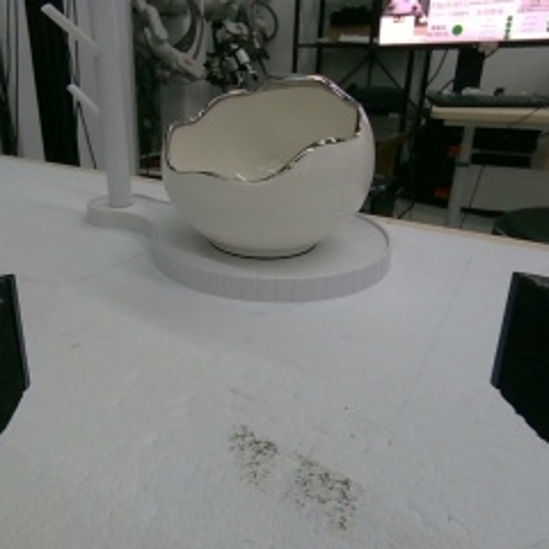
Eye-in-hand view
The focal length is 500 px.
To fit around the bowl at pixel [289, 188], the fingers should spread 4.8 inches.
